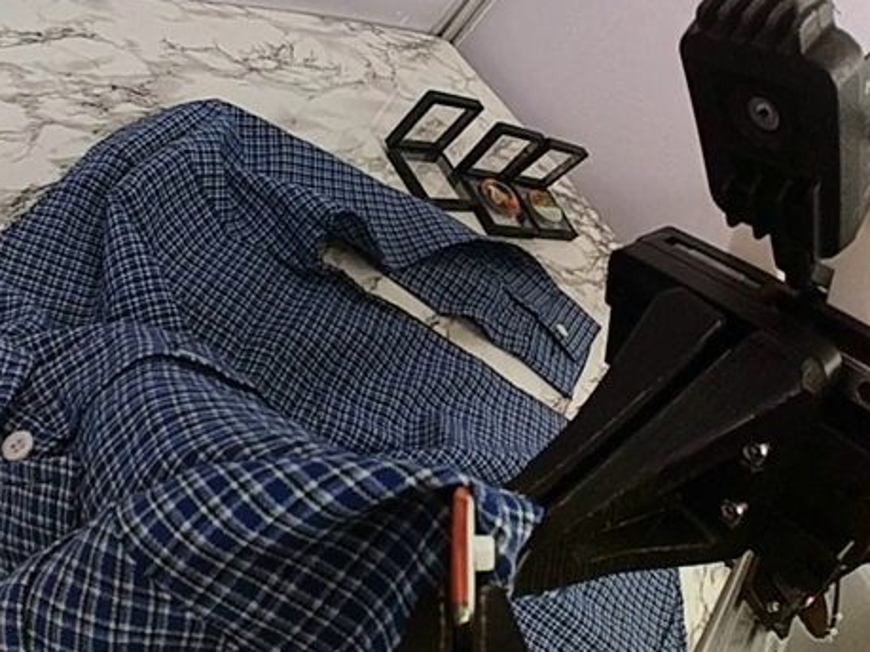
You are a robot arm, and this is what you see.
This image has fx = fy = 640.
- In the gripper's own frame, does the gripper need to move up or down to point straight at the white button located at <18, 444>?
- down
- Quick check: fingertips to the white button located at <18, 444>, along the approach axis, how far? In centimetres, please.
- 7.4 centimetres
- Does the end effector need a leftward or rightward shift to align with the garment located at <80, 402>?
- left
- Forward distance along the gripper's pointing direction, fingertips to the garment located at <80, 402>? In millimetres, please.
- 89 millimetres
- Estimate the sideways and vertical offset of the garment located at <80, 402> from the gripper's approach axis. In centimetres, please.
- left by 12.7 centimetres, down by 2.7 centimetres
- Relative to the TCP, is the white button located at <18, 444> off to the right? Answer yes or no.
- no
